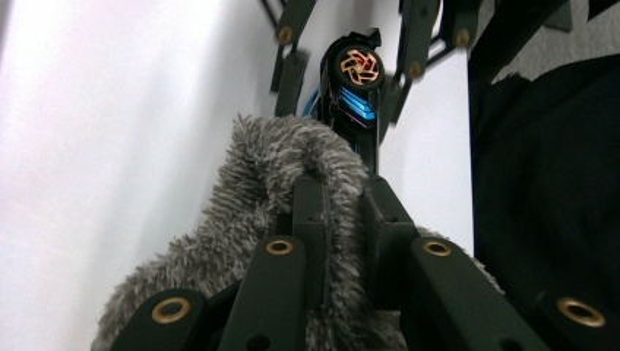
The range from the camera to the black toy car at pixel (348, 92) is 13 centimeters.
